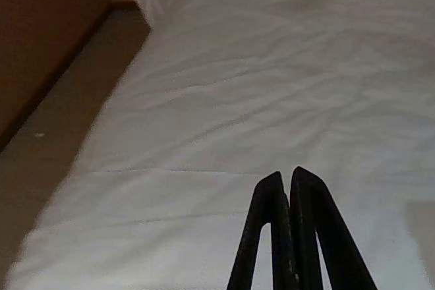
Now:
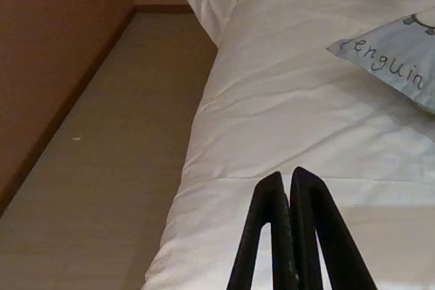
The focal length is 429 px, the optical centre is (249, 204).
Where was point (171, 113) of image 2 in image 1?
hidden
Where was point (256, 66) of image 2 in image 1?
[164, 62]
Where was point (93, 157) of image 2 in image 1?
[52, 153]
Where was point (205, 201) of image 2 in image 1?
[73, 193]
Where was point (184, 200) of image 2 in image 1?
[58, 192]
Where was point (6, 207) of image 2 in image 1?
out of view
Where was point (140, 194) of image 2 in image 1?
hidden
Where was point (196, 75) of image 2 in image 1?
hidden
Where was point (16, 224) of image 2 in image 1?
out of view
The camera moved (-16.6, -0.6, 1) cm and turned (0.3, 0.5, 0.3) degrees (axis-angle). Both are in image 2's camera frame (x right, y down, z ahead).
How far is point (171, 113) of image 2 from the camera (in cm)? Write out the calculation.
In image 1: hidden, so can't triangulate
Estimated depth ≈ 165.6 cm
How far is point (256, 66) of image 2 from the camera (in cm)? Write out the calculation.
In image 1: (164, 62)
Lens distortion: small
With the camera's turn undone = (164, 62) rotated by (-0.3, -0.5, -0.3) degrees = (160, 65)
Disparity in x = 160 - 256 = -96 px
Pixels from centre = 160 - 249 = -89 px
Depth = (focal length * move right - pixels from centre * move ahead) / disparity = (429 * (-16.6) - (-89) * 1) / (-96) = (-7121.4 - (-89)) / (-96) = -7032.4 / (-96) = 73.3 cm
